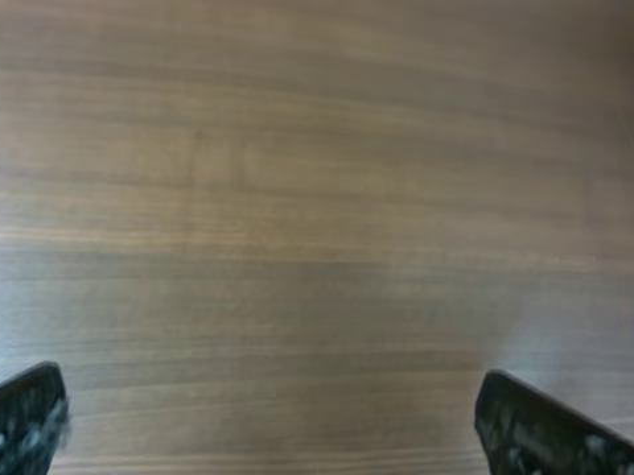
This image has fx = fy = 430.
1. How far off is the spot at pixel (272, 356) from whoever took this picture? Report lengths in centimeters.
Roughly 27.6 centimeters.
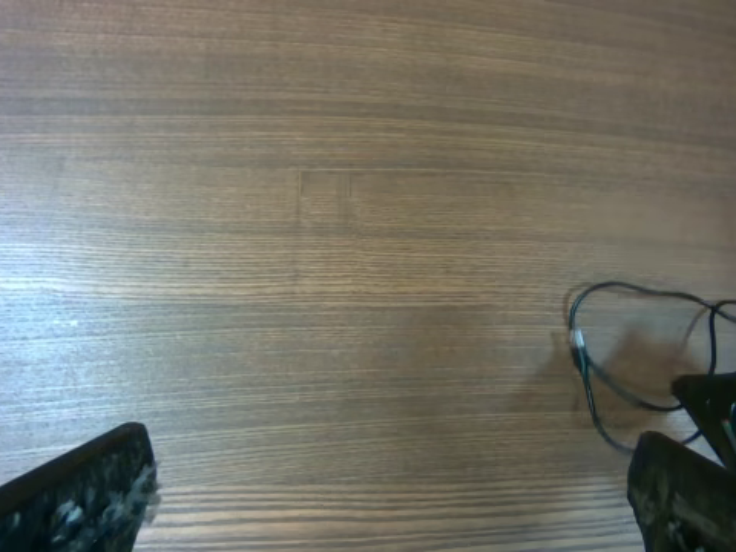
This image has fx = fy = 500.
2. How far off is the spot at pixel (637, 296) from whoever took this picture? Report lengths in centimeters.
Roughly 39.4 centimeters.
